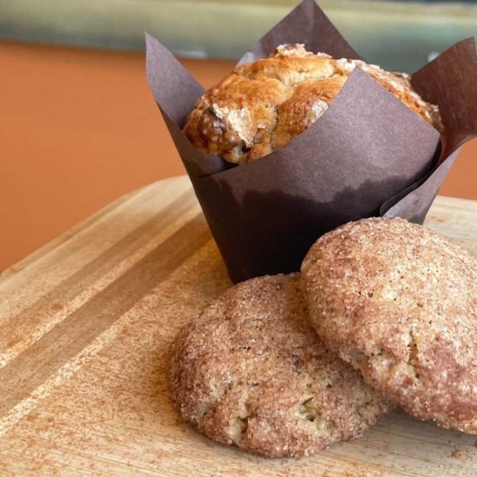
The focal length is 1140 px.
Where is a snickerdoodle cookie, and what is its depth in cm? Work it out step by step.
Pixel: (267, 375)
Opposite edges: (184, 329), (364, 429)
Size in pixels = sqrt((364 - 184)^2 + (429 - 329)^2) = 206 px
Physical size ≈ 6.0 cm
Depth = focal length * physical size / size in pixels = 1140 * 6.0 / 206 = 33.2 cm
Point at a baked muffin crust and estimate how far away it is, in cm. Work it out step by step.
Pixel: (281, 101)
Opposite edges: (186, 124), (408, 75)
Size in pixels = sqrt((408 - 186)^2 + (124 - 75)^2) = 227 px
Physical size ≈ 7.7 cm
Depth = focal length * physical size / size in pixels = 1140 * 7.7 / 227 = 38.7 cm
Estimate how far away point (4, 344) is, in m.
0.384
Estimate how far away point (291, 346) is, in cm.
33.9
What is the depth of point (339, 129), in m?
0.365
